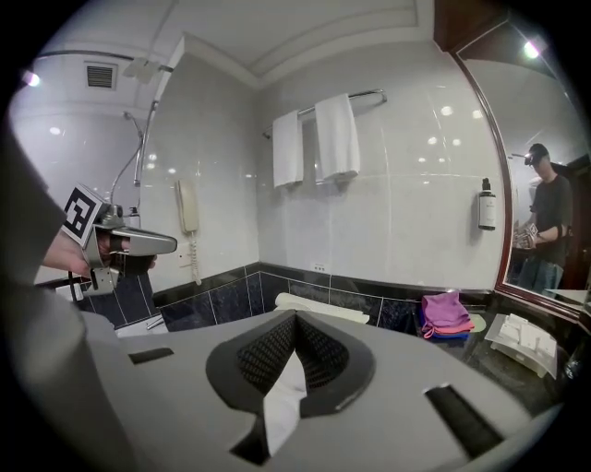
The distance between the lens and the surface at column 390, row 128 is 0.384 m.
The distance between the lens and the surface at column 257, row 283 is 0.844 m.
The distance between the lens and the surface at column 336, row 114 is 0.403 m.
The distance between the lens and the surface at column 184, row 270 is 0.483 m.
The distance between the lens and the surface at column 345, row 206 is 0.528 m.
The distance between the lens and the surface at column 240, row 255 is 0.734 m.
